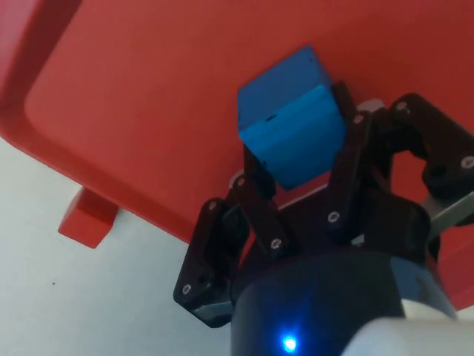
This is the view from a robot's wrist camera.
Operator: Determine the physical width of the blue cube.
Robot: About 4.8 centimetres across.
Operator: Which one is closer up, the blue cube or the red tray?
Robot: The blue cube.
